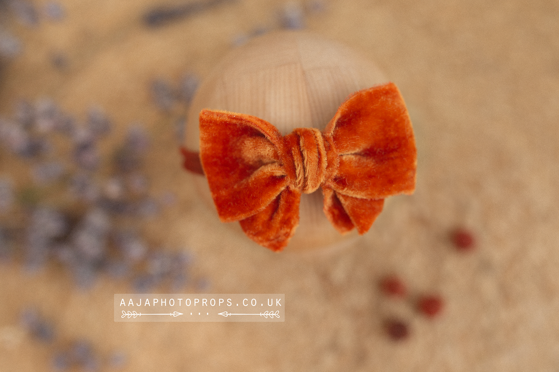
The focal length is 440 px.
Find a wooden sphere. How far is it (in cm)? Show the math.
Location: (286, 103)
Endpoints: (278, 33), (303, 249)
Apparent span = √((303 − 278)² + (249 − 33)²) = 217 px
Actual span ≈ 9.0 cm
Distance = focal length × actual span ÷ apparent span = 440 × 9.0 ÷ 217 = 18.2 cm
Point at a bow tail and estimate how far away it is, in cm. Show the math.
Location: (275, 221)
Endpoints: (255, 241), (300, 192)
Apparent span = √((300 − 255)² + (241 − 192)²) = 67 px
Actual span ≈ 2.5 cm
Distance = focal length × actual span ÷ apparent span = 440 × 2.5 ÷ 67 = 16.4 cm
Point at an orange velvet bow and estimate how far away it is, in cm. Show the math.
Location: (308, 165)
Endpoints: (186, 166), (414, 148)
Apparent span = √((414 − 186)² + (166 − 148)²) = 229 px
Actual span ≈ 8.6 cm
Distance = focal length × actual span ÷ apparent span = 440 × 8.6 ÷ 229 = 16.5 cm
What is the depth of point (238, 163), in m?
0.17
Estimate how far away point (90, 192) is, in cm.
26.6
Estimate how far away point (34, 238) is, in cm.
26.3
